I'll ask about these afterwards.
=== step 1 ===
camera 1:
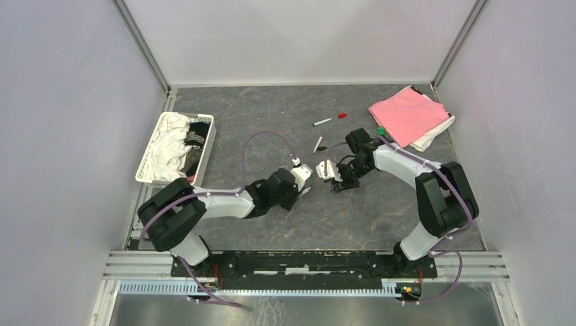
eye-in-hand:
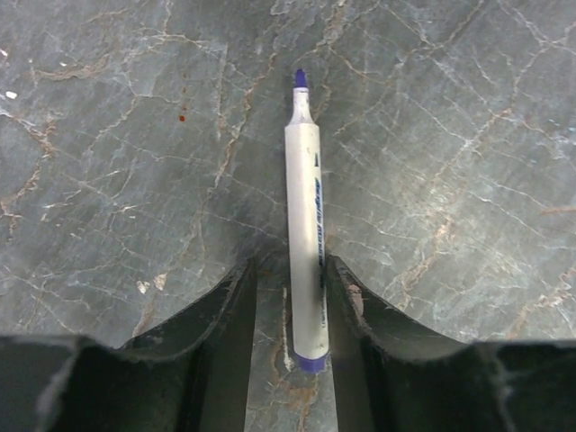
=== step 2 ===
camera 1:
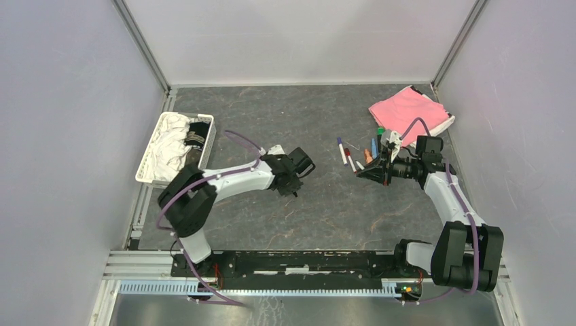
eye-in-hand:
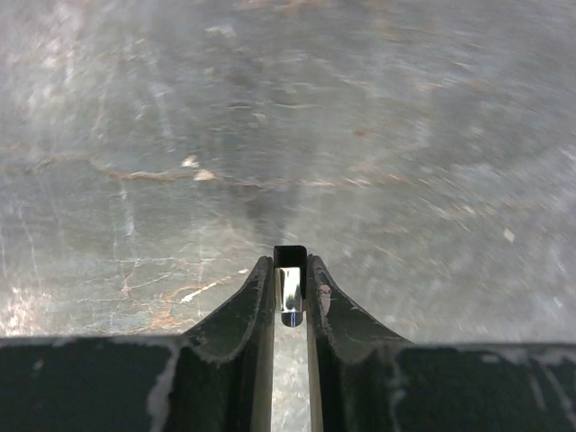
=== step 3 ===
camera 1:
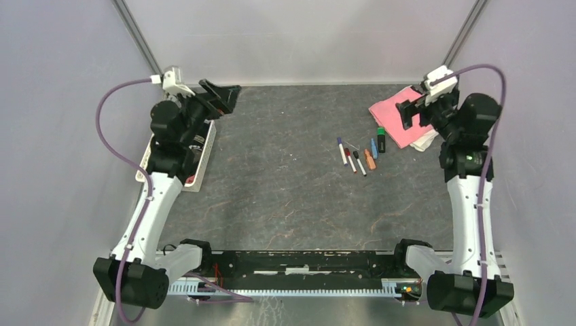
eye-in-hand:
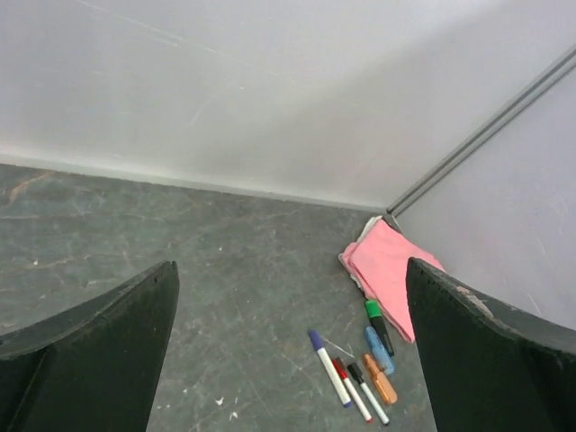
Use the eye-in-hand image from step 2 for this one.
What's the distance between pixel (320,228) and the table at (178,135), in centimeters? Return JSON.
{"value_cm": 7.2}

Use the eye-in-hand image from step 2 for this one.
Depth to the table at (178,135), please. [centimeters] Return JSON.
{"value_cm": 14.2}

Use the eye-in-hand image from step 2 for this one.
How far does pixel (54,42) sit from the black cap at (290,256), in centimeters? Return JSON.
{"value_cm": 10.2}

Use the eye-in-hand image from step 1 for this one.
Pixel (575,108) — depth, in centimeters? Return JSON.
{"value_cm": 14.7}

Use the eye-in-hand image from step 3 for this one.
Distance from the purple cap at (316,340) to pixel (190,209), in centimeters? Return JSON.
{"value_cm": 29.5}

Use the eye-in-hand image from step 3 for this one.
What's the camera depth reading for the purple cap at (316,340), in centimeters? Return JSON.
{"value_cm": 61.9}

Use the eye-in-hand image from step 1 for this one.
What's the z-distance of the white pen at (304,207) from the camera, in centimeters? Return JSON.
{"value_cm": 14.5}

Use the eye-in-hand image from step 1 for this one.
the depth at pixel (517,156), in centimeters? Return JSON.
{"value_cm": 14.8}

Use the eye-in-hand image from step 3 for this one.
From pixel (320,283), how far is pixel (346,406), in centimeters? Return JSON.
{"value_cm": 21.1}

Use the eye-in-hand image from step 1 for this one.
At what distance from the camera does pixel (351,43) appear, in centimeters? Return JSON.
{"value_cm": 14.7}

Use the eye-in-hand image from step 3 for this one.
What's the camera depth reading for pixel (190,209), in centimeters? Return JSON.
{"value_cm": 64.8}

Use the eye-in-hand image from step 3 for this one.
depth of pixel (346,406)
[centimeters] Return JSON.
{"value_cm": 57.7}

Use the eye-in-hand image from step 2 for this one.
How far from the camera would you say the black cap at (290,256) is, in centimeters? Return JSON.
{"value_cm": 14.3}

